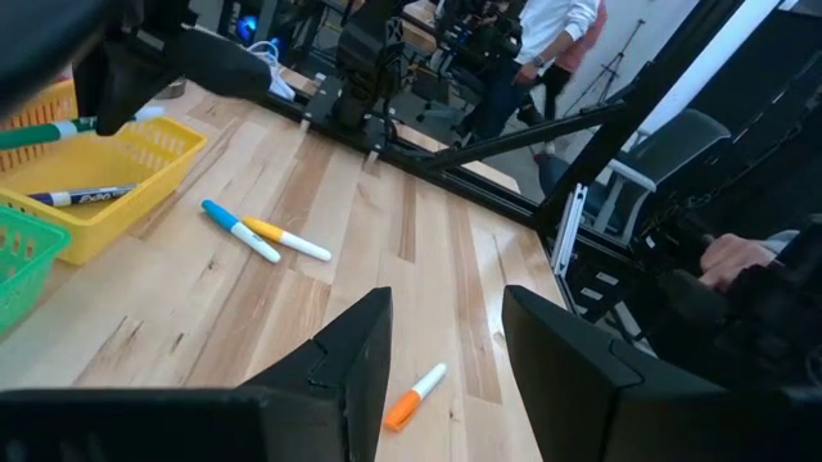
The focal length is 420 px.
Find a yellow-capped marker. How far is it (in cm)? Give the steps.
Location: (263, 229)
Endpoints: (243, 221), (330, 256)
Size in the image = sqrt((330 - 243)^2 + (256 - 221)^2) = 94 px
Physical size ≈ 8.7 cm
Depth = focal length * physical size / size in the image = 420 * 8.7 / 94 = 38.9 cm
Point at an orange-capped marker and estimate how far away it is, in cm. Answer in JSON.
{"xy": [403, 410], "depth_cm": 31.7}
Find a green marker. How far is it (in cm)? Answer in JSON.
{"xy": [53, 132], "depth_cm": 30.1}
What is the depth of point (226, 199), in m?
0.410
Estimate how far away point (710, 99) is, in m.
2.316
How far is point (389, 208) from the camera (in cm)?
54.2
